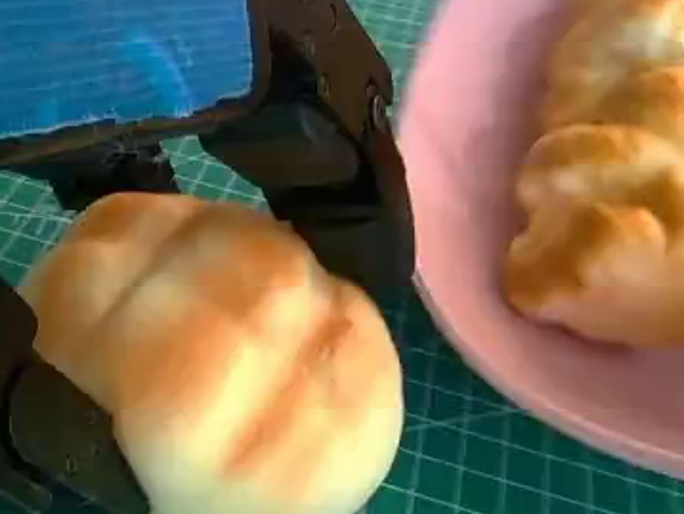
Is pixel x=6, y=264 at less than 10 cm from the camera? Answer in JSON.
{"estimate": false}
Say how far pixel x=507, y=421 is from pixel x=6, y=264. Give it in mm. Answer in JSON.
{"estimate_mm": 130}
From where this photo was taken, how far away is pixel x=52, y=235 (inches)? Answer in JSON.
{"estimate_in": 7.7}
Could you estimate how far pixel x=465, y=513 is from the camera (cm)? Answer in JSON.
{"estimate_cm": 16.4}
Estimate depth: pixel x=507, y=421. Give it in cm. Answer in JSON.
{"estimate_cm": 18.3}
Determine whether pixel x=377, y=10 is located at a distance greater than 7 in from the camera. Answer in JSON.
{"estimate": true}
